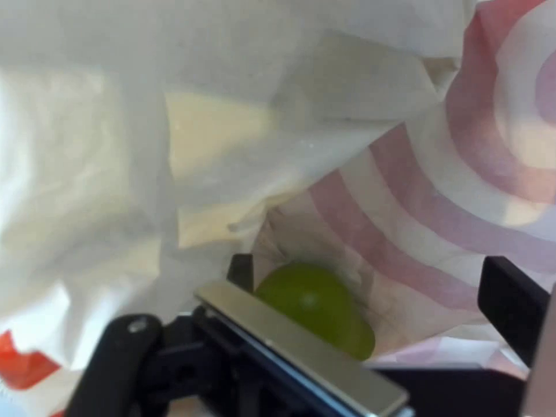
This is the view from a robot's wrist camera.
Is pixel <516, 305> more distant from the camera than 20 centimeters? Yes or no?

no

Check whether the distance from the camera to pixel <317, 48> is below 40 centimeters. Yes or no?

yes

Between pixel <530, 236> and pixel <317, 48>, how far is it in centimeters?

16.3 centimeters

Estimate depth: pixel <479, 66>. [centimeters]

20.8 centimeters

